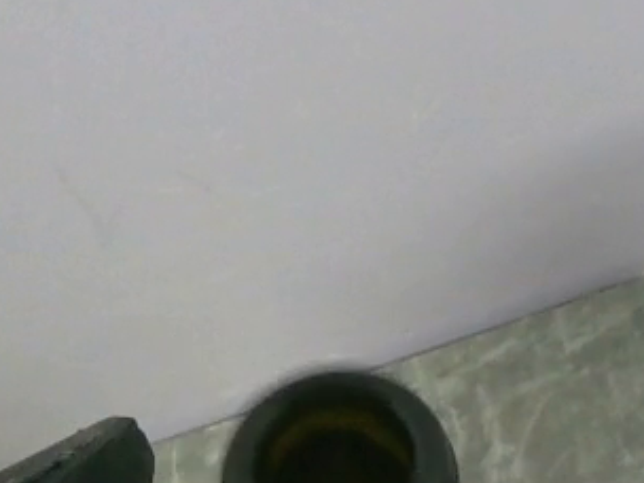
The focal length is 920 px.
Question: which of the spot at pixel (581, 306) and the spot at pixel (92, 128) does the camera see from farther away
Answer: The spot at pixel (581, 306)

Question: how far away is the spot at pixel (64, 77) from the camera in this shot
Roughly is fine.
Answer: 0.29 m

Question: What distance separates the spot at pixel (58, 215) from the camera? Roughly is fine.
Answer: 0.33 m

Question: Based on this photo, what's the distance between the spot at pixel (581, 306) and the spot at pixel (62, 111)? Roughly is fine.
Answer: 0.27 m

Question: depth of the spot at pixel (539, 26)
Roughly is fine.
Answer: 0.33 m

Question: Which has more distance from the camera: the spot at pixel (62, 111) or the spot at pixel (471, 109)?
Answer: The spot at pixel (471, 109)

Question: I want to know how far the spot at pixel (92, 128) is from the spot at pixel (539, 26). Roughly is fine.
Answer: 0.15 m

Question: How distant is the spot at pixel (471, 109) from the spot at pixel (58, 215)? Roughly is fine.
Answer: 0.15 m

